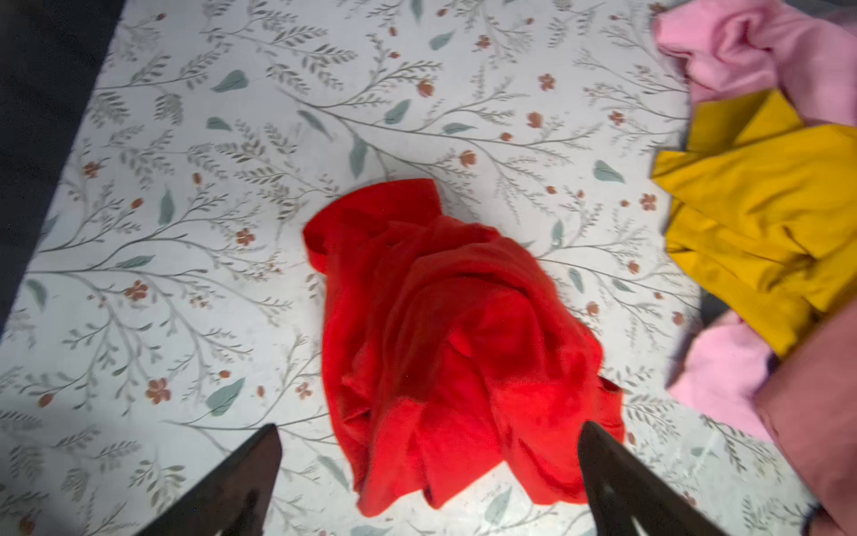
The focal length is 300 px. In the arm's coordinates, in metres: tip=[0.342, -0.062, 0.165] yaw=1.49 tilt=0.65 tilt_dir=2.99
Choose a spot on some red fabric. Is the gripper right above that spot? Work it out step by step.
Red fabric: pixel (442, 406)
Where the gripper would land: (421, 408)
Error right in the image ≈ 0.015 m
Error up in the image ≈ -0.012 m
Image right, in the arm's axes = (cos(yaw), sin(yaw)) = (cos(1.49), sin(1.49)) = (0.081, 0.997)
Image up, in the arm's axes = (-sin(yaw), cos(yaw)) = (-0.997, 0.081)
Move = error right × image right + error up × image up = 0.015 × (0.081, 0.997) + (-0.012) × (-0.997, 0.081) = (0.013, 0.014) m
Goal = tip + move = (0.342, -0.062) + (0.013, 0.014) = (0.355, -0.048) m
Distance to move = √(0.013² + 0.014²) = 0.019 m
Lined up (within 0.02 m)? 0.019 < 0.02, so yes
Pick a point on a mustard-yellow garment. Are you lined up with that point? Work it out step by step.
Mustard-yellow garment: pixel (760, 183)
Where the gripper would land: (421, 408)
Error right in the image ≈ 0.268 m
Error up in the image ≈ 0.133 m
Image right, in the arm's axes = (cos(yaw), sin(yaw)) = (cos(1.49), sin(1.49)) = (0.081, 0.997)
Image up, in the arm's axes = (-sin(yaw), cos(yaw)) = (-0.997, 0.081)
Move = error right × image right + error up × image up = 0.268 × (0.081, 0.997) + 0.133 × (-0.997, 0.081) = (-0.111, 0.278) m
Goal = tip + move = (0.342, -0.062) + (-0.111, 0.278) = (0.231, 0.216) m
Distance to move = √((-0.111)² + 0.278²) = 0.299 m
Lined up (within 0.02 m)? 0.299 ≥ 0.02, so no
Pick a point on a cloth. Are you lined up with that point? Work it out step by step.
Cloth: pixel (751, 45)
Where the gripper would land: (421, 408)
Error right in the image ≈ 0.310 m
Error up in the image ≈ 0.269 m
Image right, in the arm's axes = (cos(yaw), sin(yaw)) = (cos(1.49), sin(1.49)) = (0.081, 0.997)
Image up, in the arm's axes = (-sin(yaw), cos(yaw)) = (-0.997, 0.081)
Move = error right × image right + error up × image up = 0.310 × (0.081, 0.997) + 0.269 × (-0.997, 0.081) = (-0.243, 0.331) m
Goal = tip + move = (0.342, -0.062) + (-0.243, 0.331) = (0.099, 0.269) m
Distance to move = √((-0.243)² + 0.331²) = 0.411 m
Lined up (within 0.02 m)? 0.411 ≥ 0.02, so no
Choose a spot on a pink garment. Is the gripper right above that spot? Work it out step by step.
Pink garment: pixel (724, 374)
Where the gripper would land: (421, 408)
Error right in the image ≈ 0.256 m
Error up in the image ≈ -0.006 m (measured in the arm's xy plane; from this camera angle, the point appears above the landing spot)
Image right, in the arm's axes = (cos(yaw), sin(yaw)) = (cos(1.49), sin(1.49)) = (0.081, 0.997)
Image up, in the arm's axes = (-sin(yaw), cos(yaw)) = (-0.997, 0.081)
Move = error right × image right + error up × image up = 0.256 × (0.081, 0.997) + (-0.006) × (-0.997, 0.081) = (0.027, 0.255) m
Goal = tip + move = (0.342, -0.062) + (0.027, 0.255) = (0.369, 0.193) m
Distance to move = √(0.027² + 0.255²) = 0.256 m
Lined up (within 0.02 m)? 0.256 ≥ 0.02, so no
